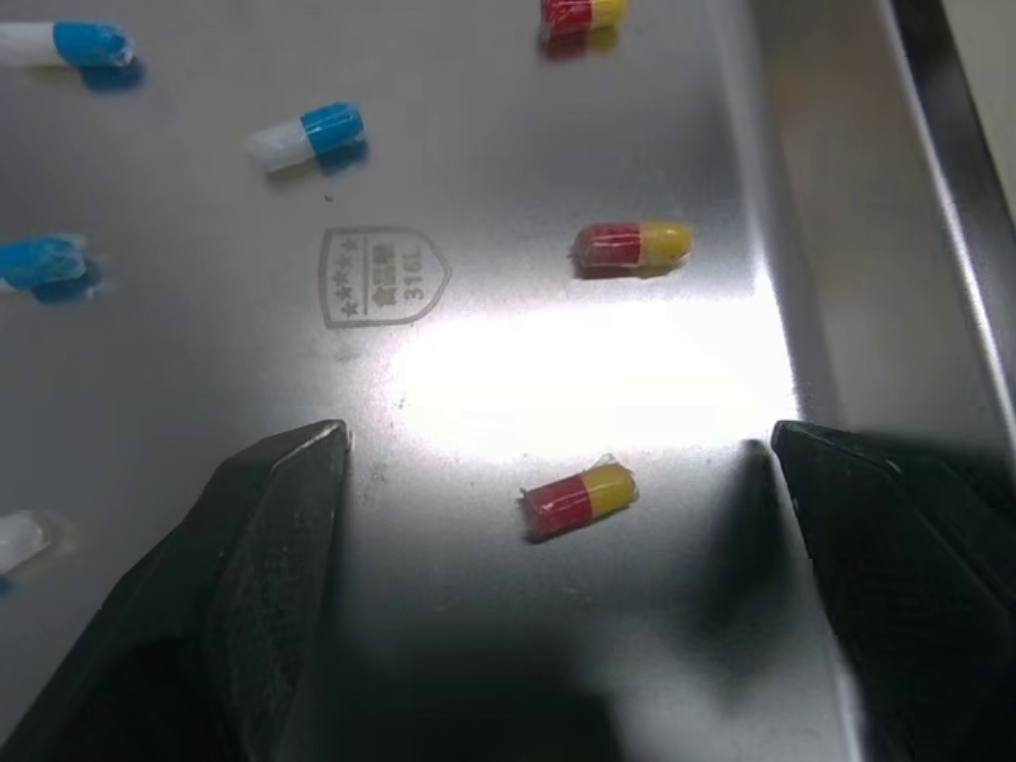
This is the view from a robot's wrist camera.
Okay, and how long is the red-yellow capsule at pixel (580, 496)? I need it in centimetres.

1.9 centimetres

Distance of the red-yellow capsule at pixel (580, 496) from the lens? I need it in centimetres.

9.8 centimetres

